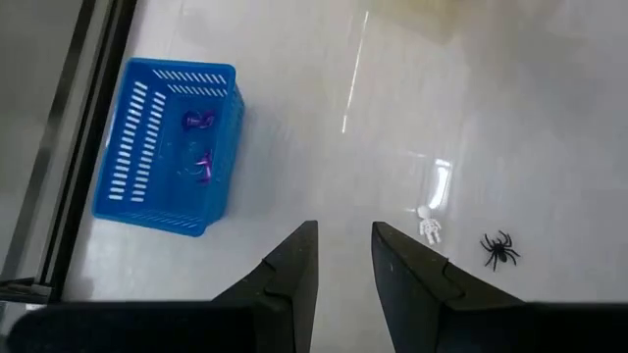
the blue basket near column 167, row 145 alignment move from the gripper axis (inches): left 6.7 / down 1.0
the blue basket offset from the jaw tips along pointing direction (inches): 9.2
